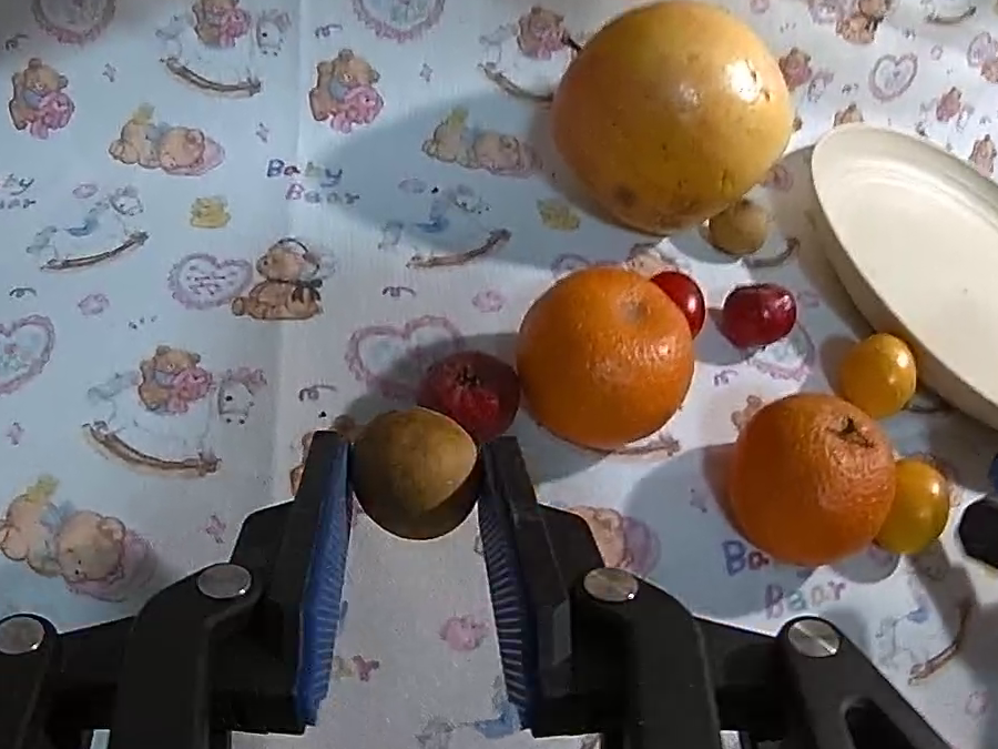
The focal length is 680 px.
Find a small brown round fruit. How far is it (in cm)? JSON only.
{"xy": [413, 466], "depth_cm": 11.1}
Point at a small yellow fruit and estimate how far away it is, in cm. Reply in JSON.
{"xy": [875, 381], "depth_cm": 18.6}
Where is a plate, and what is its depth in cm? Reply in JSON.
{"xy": [943, 261], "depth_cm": 25.1}
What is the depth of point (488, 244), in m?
0.244
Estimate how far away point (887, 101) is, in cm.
29.8
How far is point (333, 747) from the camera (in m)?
0.126
